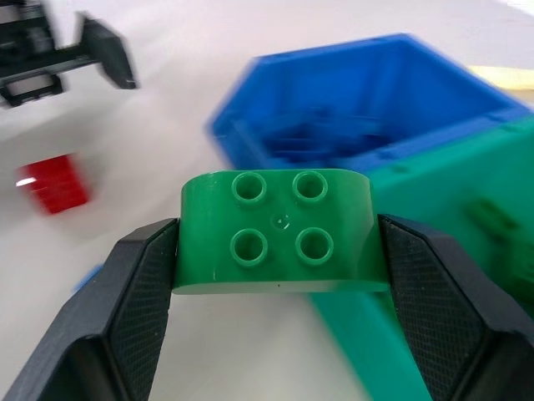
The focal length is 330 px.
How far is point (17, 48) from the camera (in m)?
0.191
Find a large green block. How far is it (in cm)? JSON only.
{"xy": [279, 230], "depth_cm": 8.9}
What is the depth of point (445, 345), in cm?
6.5
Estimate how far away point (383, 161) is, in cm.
16.8
